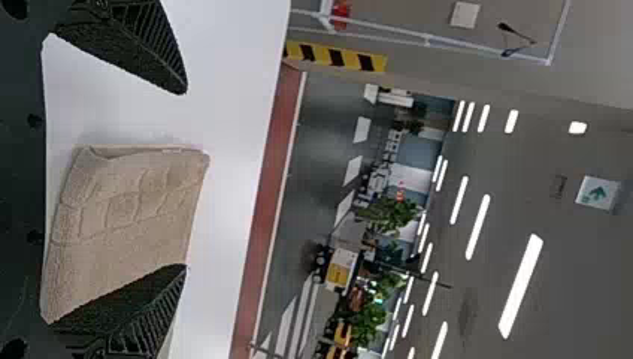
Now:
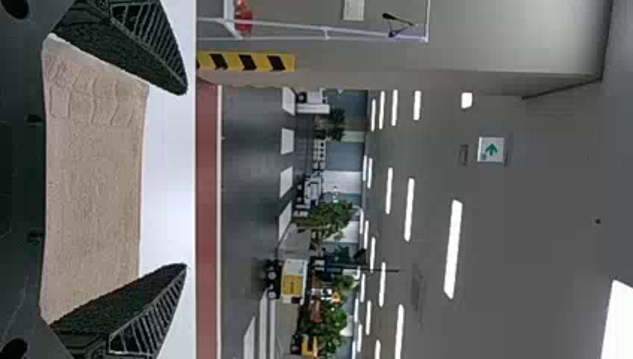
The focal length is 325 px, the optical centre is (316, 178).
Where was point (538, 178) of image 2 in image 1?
out of view
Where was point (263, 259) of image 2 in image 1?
[315, 242]
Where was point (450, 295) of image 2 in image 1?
[504, 335]
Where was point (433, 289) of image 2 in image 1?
[486, 321]
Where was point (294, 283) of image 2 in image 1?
[341, 273]
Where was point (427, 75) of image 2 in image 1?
[537, 100]
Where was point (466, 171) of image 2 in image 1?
[558, 207]
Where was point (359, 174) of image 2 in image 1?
[429, 173]
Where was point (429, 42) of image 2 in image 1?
[550, 65]
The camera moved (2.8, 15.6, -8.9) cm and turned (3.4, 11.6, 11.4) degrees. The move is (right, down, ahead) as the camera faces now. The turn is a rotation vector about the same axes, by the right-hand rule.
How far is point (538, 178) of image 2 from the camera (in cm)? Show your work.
Same point in image 1: out of view, so can't triangulate
Estimated depth ≈ 252.8 cm
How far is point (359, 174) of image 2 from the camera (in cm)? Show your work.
Same point in image 1: (429, 173)
Lens distortion: small
With the camera's turn undone = (429, 173) rotated by (-3.4, -11.6, -11.4) degrees = (358, 177)
Disparity in y = 177 - 174 = 3 px, too small to triangulate
Estimated depth ≈ 1115.1 cm
